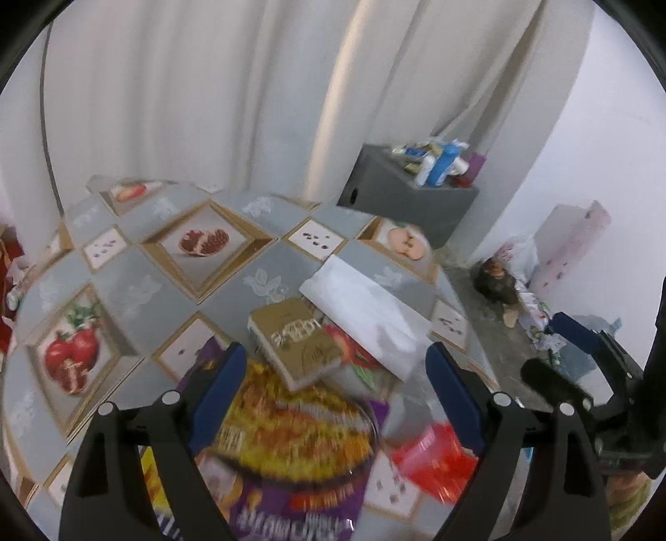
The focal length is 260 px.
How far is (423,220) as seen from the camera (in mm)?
916

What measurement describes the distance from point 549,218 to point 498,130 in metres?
0.639

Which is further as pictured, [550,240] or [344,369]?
[550,240]

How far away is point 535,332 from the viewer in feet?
3.283

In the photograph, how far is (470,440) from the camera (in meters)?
0.063

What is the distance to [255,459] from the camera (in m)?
0.149

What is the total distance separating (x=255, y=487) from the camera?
5.30 inches

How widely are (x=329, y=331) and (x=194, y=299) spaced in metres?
0.141

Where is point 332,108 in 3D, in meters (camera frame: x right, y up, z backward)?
(-0.003, 0.580, -0.719)

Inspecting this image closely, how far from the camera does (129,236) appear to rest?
0.249 m

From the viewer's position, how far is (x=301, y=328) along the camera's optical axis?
0.208m

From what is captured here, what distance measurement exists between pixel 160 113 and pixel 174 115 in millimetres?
57

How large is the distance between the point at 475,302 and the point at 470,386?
118.4 cm

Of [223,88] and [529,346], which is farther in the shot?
[529,346]

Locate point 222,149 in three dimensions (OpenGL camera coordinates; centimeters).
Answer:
(-39.6, 47.4, -77.3)

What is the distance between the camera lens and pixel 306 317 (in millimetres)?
219

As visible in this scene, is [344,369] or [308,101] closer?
[344,369]

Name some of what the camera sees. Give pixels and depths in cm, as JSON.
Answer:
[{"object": "small golden cardboard box", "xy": [298, 341], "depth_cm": 19.8}, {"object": "white crumpled paper", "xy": [366, 316], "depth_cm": 27.3}]
